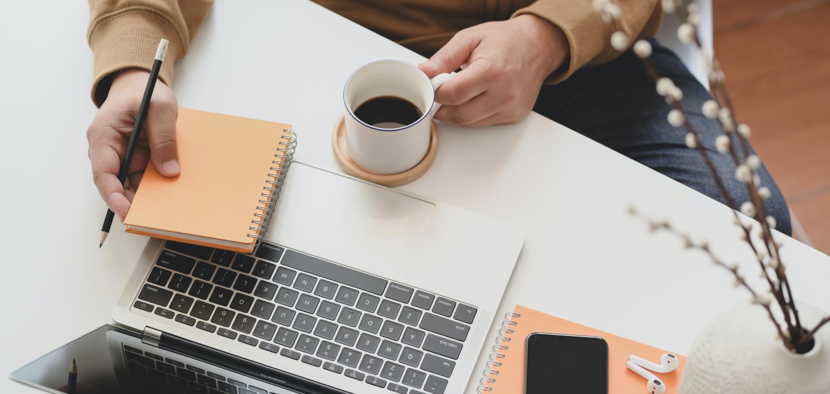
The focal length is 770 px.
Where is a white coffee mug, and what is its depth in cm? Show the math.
Position in the image: (390, 136)
Opposite edges: (380, 174), (398, 60)
Span in pixels = √((398 - 380)² + (174 - 60)²) = 115 px
Real span ≈ 9.5 cm
Distance from the camera = focal length × real span / span in pixels = 770 × 9.5 / 115 = 63.6 cm
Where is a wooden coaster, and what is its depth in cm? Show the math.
Position in the image: (374, 176)
Opposite edges: (334, 152), (431, 166)
Span in pixels = √((431 - 334)² + (166 - 152)²) = 98 px
Real span ≈ 8.5 cm
Distance from the camera = focal length × real span / span in pixels = 770 × 8.5 / 98 = 66.8 cm
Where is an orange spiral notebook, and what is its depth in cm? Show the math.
Position in the image: (215, 182)
Opposite edges: (130, 232), (289, 127)
Span in pixels = √((289 - 130)² + (232 - 127)²) = 191 px
Real span ≈ 15.7 cm
Distance from the camera = focal length × real span / span in pixels = 770 × 15.7 / 191 = 63.3 cm
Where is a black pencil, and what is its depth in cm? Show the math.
Position in the image: (136, 131)
Opposite edges: (99, 245), (164, 40)
Span in pixels = √((164 - 99)² + (245 - 40)²) = 215 px
Real span ≈ 17.8 cm
Distance from the camera = focal length × real span / span in pixels = 770 × 17.8 / 215 = 63.7 cm
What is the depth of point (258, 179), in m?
0.643
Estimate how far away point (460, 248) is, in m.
0.642
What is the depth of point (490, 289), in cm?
62.6
